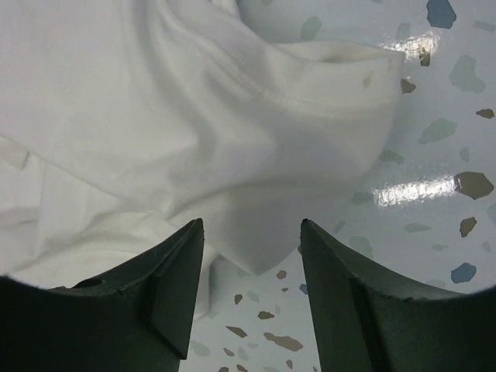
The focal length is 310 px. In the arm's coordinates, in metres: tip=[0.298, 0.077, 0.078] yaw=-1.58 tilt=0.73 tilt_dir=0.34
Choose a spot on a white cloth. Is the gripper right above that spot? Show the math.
White cloth: pixel (157, 116)
Where the gripper would land: (273, 205)
Gap right in the picture ≈ -0.066 m
Gap up in the picture ≈ 0.054 m
Picture right, in the arm's axes = (cos(yaw), sin(yaw)) = (cos(-1.58), sin(-1.58)) = (-0.009, -1.000)
Picture up, in the arm's axes = (-sin(yaw), cos(yaw)) = (1.000, -0.009)
Move = gap right · picture right + gap up · picture up = -0.066 · (-0.009, -1.000) + 0.054 · (1.000, -0.009) = (0.055, 0.066) m
Goal = tip + move = (0.298, 0.077) + (0.055, 0.066) = (0.353, 0.143) m
Length of the move = √(0.055² + 0.066²) = 0.086 m
Lined up (within 0.02 m)? 0.086 ≥ 0.02, so no
